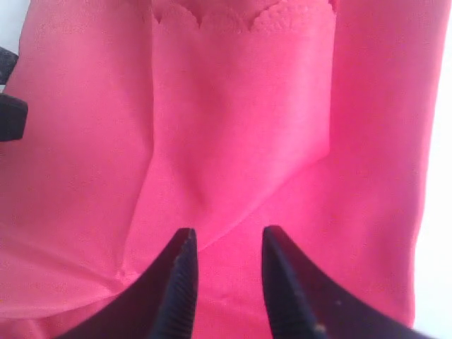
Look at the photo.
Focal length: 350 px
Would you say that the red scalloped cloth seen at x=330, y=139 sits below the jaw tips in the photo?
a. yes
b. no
b. no
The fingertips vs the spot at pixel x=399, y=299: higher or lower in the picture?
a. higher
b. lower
a. higher
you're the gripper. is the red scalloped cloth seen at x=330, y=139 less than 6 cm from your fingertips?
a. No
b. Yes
a. No
